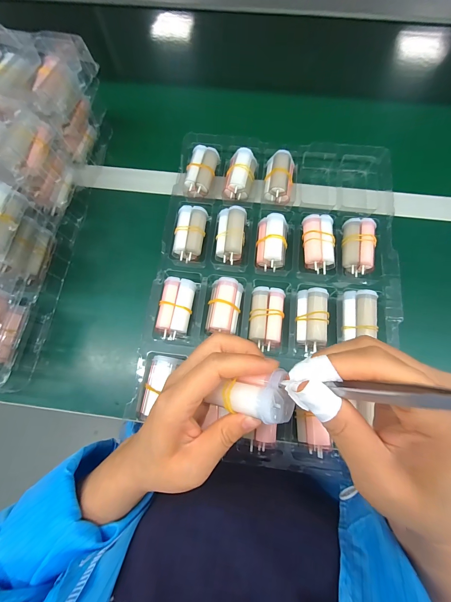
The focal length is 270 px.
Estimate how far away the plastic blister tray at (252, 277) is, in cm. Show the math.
Opposite edges: (315, 143), (247, 463)
Real size ~ 39.1 cm
Apparent size = sqrt((315 - 247)**2 + (463 - 143)**2) = 327 px
Distance = focal length * real size / apparent size = 270 * 39.1 / 327 = 32.3 cm
